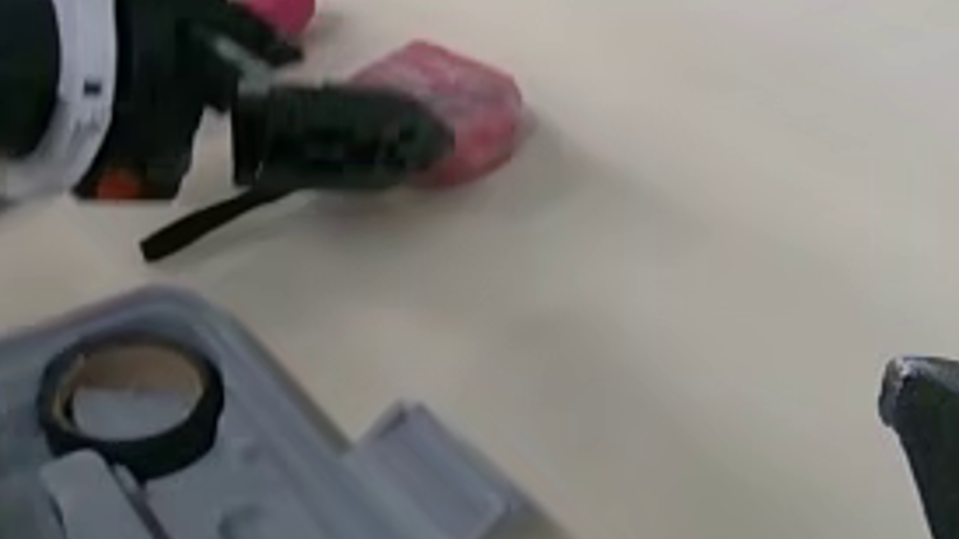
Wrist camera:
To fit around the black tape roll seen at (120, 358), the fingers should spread 4.6 cm.
